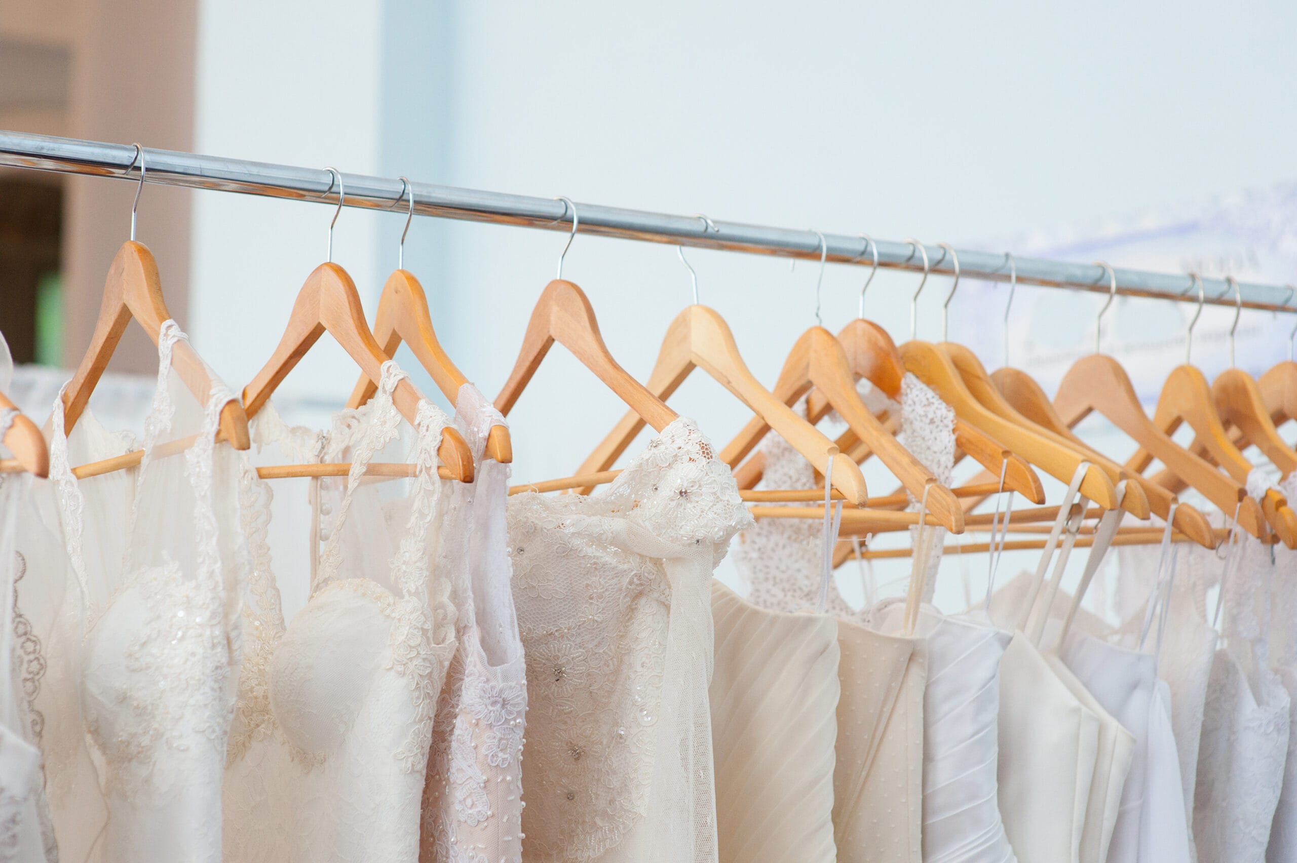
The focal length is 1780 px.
Quick check: how far is the lace bodice at (621, 656) from the wooden hanger shoulder at (843, 397)? Tell me briefly. approx 1.0 feet
Please report the distance between the lens and the lace bodice at (621, 656). Tell me briefly. Its depth is about 4.3 feet.
camera to the wooden hanger at (149, 315) distance pls
Tell me briefly. 4.1 feet.
